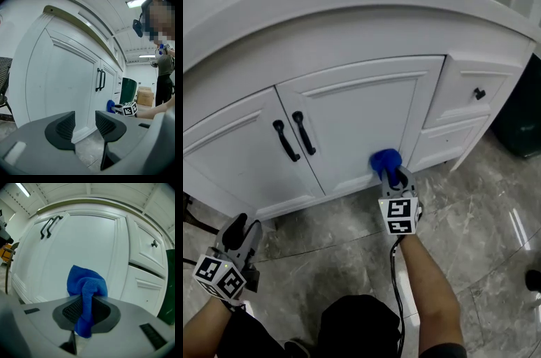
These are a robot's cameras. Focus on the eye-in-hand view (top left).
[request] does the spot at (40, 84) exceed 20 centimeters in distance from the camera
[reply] Nope.
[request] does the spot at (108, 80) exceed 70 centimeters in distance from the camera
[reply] Nope.
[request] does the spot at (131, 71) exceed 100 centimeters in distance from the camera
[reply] Yep.
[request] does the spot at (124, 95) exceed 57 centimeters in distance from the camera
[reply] Yep.
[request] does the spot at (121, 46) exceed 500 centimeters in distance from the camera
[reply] Nope.
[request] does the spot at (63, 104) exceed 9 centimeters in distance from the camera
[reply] Yep.
